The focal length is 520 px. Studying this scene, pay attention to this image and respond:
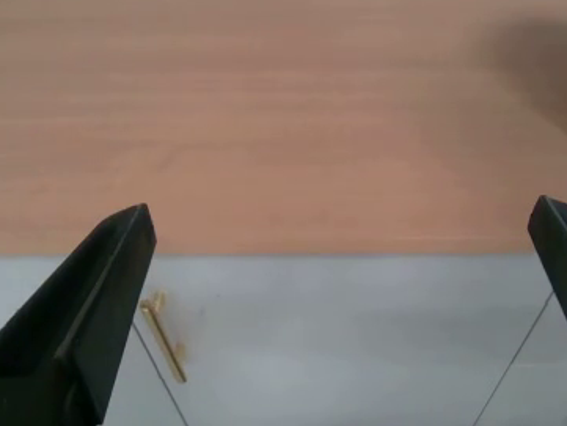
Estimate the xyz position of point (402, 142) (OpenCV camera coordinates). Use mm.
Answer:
(105, -62, 444)

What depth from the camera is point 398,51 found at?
550 mm

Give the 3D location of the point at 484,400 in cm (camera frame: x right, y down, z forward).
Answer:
(26.1, 24.2, 63.0)

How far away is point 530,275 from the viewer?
38.5 cm

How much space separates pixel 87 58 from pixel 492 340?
20.20 inches

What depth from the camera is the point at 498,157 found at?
42.5 cm

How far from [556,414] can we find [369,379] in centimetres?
30.5

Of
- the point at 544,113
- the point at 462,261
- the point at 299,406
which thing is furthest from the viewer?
the point at 299,406

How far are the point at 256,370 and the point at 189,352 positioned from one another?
3.21 inches

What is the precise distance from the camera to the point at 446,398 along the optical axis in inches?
24.72

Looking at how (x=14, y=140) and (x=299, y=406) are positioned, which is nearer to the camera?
(x=14, y=140)

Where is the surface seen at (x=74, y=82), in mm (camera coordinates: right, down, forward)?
(-211, -132, 529)

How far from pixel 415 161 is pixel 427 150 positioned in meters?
0.019

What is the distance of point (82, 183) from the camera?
0.424 metres

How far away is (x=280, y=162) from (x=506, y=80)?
255 mm

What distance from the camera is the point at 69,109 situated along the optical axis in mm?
497

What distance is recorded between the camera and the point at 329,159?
43.1 centimetres

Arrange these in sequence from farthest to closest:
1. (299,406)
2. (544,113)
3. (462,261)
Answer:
1. (299,406)
2. (544,113)
3. (462,261)

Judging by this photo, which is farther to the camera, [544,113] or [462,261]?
[544,113]

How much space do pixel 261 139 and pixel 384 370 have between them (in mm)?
289

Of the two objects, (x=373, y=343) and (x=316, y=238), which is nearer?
(x=316, y=238)

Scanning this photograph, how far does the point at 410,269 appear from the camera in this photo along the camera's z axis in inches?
14.86

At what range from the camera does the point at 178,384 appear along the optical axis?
0.599m
